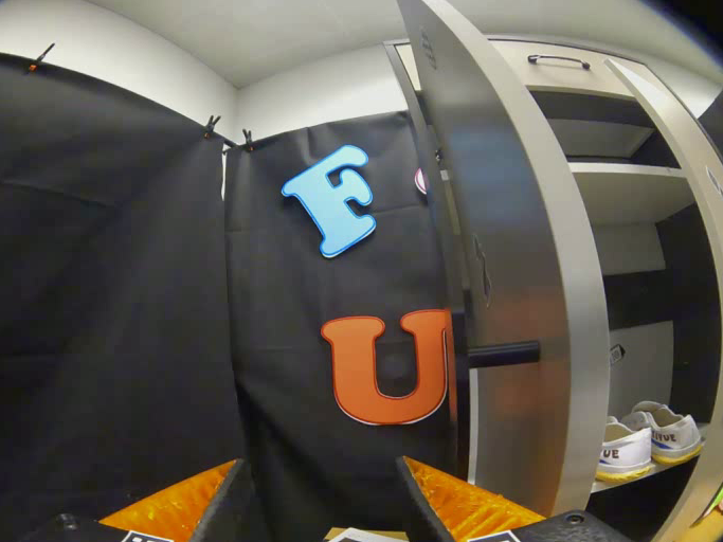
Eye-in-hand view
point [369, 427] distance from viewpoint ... 30 in
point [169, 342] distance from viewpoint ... 26 in
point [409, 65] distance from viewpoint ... 16 in
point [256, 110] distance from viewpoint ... 59 in
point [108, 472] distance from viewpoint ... 16 in
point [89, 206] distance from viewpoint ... 21 in
